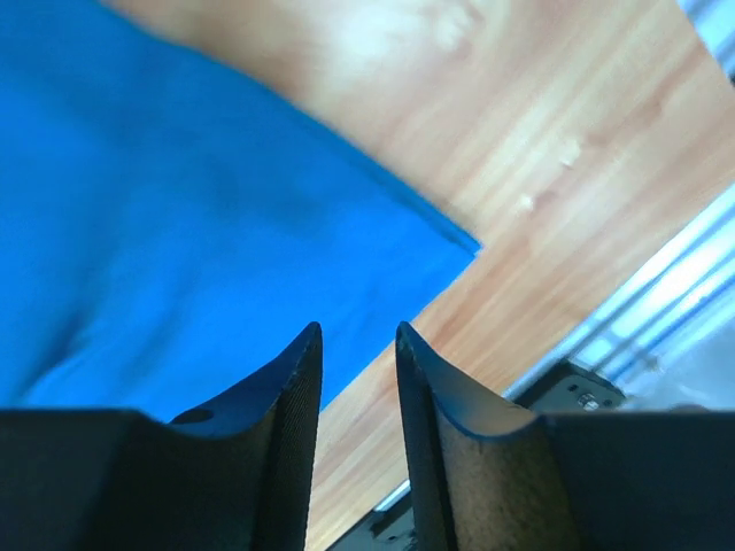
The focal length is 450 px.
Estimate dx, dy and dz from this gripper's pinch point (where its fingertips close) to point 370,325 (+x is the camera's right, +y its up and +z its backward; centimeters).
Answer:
(0.5, -0.4, -6.3)

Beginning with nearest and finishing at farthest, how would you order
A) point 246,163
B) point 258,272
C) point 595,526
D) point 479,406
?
point 595,526, point 479,406, point 246,163, point 258,272

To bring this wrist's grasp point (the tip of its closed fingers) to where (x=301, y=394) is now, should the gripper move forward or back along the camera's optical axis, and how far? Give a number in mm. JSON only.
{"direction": "back", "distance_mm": 54}

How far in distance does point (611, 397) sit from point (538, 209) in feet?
0.553

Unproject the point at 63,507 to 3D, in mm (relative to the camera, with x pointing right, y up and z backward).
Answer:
(-20, -16, -30)

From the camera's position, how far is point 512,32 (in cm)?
14.8

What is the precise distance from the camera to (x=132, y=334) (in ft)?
0.590

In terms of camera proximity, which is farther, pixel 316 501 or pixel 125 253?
pixel 316 501

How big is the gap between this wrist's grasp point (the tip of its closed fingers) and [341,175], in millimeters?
59

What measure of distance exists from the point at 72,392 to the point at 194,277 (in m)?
0.084

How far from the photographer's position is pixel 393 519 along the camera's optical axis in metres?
0.334

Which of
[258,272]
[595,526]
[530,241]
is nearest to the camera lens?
[595,526]

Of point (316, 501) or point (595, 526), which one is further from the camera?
point (316, 501)

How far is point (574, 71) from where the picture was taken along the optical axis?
161 mm

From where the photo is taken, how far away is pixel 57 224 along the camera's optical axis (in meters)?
0.149

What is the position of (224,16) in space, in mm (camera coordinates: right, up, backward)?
(-40, 75, -128)

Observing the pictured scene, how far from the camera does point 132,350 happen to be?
0.607ft

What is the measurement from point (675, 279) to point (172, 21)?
0.267 meters

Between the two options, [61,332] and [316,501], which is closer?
[61,332]

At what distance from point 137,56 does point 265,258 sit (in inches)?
3.13

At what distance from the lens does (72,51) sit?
0.125 meters

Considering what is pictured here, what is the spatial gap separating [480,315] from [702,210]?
120mm

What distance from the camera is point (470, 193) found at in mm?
182

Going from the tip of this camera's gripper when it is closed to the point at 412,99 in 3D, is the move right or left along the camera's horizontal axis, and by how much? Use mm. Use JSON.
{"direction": "right", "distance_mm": 19}

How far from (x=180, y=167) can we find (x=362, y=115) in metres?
0.064

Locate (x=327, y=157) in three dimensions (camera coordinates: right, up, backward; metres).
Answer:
(-0.012, 0.042, -0.160)

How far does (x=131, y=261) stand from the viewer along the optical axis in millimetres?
162
